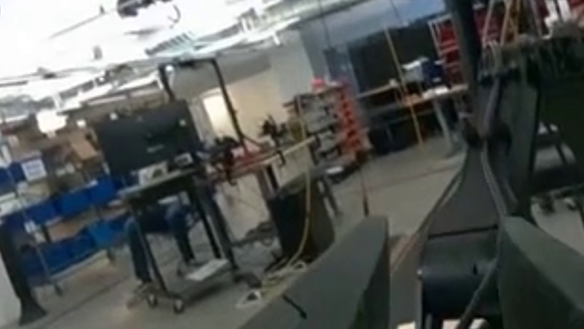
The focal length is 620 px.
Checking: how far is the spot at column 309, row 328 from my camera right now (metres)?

0.067 m

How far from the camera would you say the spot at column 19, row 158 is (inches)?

214.6 in

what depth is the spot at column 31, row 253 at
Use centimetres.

538.1 cm

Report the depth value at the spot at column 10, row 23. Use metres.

5.264 m

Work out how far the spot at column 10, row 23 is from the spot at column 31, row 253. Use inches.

73.2 in

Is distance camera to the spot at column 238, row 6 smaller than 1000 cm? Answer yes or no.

Yes

